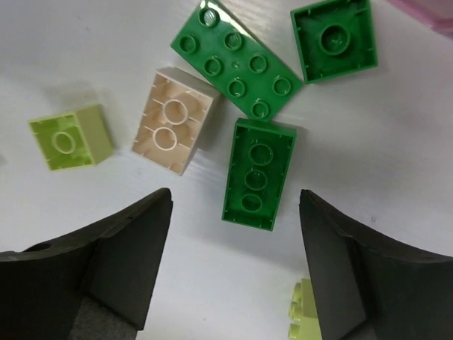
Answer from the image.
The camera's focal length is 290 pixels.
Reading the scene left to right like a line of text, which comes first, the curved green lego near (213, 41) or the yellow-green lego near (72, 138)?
the yellow-green lego

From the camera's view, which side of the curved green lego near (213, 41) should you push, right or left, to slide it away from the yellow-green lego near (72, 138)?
left

